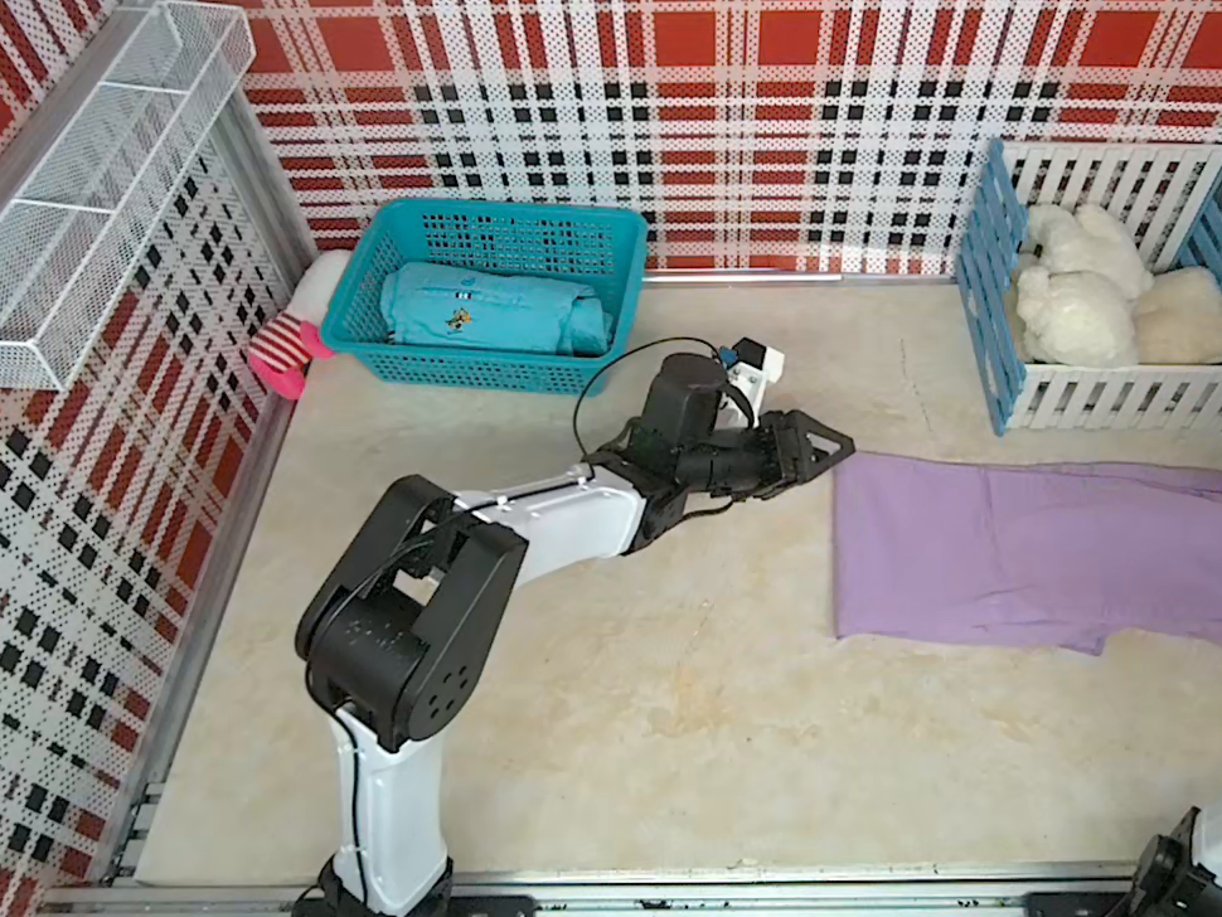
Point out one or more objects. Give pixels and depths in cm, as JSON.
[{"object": "cream fluffy cushion", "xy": [1184, 318], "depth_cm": 107.6}, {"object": "folded teal garment", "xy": [512, 307], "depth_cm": 109.4}, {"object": "teal plastic basket", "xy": [509, 297], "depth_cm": 109.7}, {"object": "white fluffy plush toy", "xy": [1085, 276], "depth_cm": 101.8}, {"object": "blue white slatted crate", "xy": [1204, 207], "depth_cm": 115.2}]
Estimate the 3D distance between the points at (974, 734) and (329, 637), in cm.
60.6
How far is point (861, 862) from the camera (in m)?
0.798
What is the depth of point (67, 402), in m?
0.815
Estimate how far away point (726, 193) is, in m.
1.199
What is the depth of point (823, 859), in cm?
80.2
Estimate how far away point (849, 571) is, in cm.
94.4
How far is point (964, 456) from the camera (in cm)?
107.9
